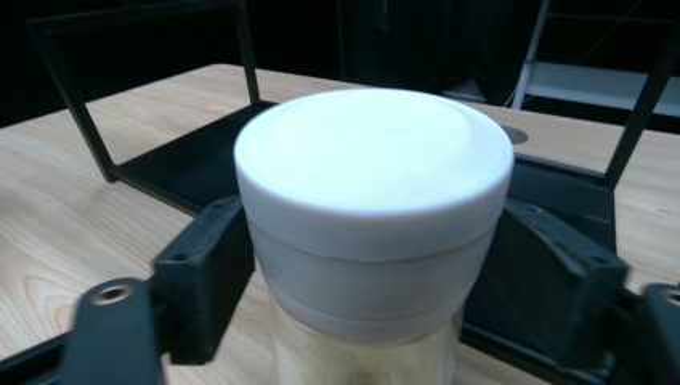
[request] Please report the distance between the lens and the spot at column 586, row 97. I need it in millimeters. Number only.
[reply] 1366
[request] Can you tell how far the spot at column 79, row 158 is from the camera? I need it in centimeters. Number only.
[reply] 32.1
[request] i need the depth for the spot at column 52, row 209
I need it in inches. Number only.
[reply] 10.1
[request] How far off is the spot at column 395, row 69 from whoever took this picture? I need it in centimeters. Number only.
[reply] 195.5
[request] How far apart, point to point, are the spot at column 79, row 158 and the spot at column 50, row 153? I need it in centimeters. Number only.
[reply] 3.6
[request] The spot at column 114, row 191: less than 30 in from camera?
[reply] yes
